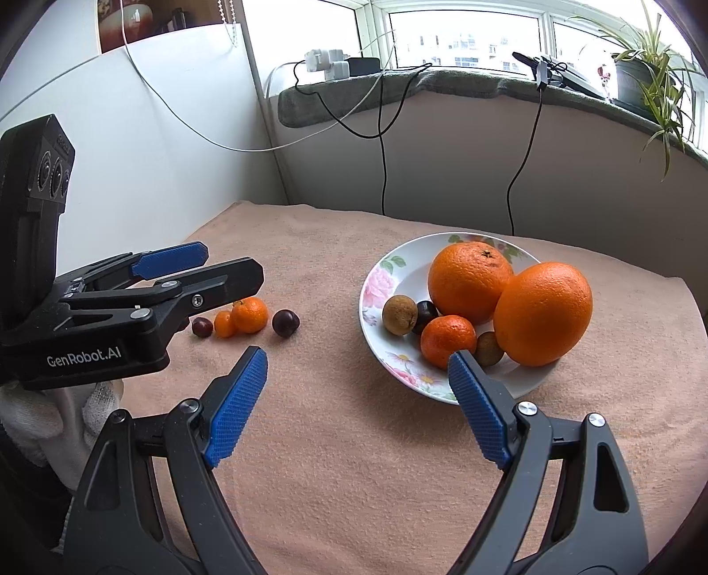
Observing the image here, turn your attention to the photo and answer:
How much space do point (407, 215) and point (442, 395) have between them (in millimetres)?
405

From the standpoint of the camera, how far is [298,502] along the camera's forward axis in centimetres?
13.3

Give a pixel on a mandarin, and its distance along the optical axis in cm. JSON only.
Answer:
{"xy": [448, 340], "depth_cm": 17.2}

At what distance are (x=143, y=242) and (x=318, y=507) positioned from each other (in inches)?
17.22

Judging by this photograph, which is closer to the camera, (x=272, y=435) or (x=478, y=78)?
(x=272, y=435)

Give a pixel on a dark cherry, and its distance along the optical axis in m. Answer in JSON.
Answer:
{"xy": [425, 311], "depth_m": 0.211}

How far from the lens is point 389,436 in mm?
164

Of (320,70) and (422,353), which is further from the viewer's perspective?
(320,70)

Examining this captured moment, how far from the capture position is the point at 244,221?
433 mm

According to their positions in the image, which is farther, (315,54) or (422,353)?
(315,54)

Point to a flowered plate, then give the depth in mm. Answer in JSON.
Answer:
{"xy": [376, 287], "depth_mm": 238}

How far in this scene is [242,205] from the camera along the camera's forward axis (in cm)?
48.9

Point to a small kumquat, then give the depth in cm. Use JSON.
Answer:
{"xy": [224, 324], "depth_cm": 25.1}

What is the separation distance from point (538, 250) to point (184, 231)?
547 millimetres

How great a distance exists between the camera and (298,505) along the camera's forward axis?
0.131 metres

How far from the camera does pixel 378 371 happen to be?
8.14 inches

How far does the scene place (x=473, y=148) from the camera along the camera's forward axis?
1.207 feet

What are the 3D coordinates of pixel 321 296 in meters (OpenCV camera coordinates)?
(-0.036, 0.017, 0.277)

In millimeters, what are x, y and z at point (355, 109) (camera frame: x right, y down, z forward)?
(0, -296, 409)

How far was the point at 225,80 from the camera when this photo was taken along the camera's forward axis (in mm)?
379

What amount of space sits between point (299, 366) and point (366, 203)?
393 millimetres
